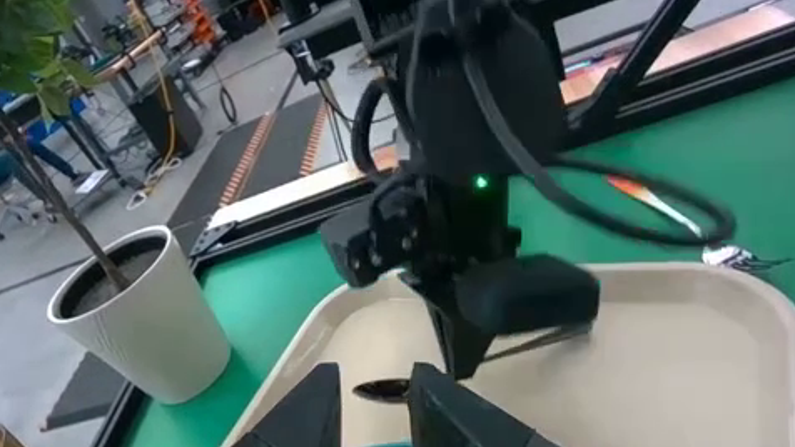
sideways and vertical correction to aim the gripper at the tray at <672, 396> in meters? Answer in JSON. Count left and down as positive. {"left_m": -0.201, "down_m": 0.117}
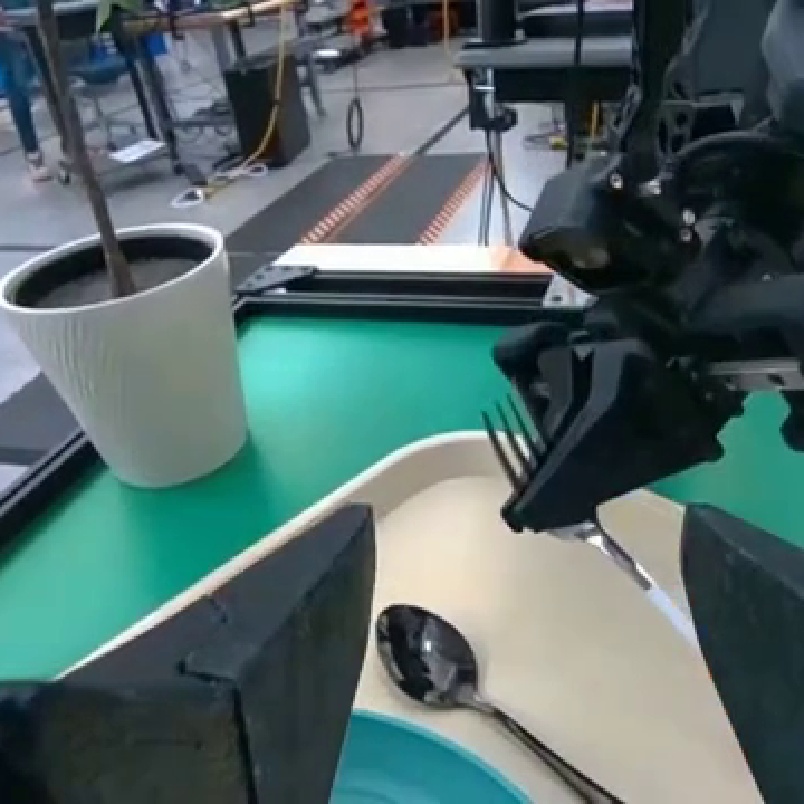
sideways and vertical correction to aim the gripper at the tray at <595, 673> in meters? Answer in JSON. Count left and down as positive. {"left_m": -0.050, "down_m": 0.174}
